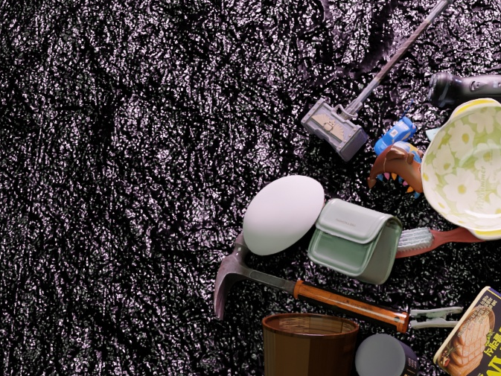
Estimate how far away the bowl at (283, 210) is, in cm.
105.3
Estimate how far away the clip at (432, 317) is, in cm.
97.7
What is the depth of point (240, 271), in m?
1.016
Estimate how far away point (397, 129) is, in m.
1.048
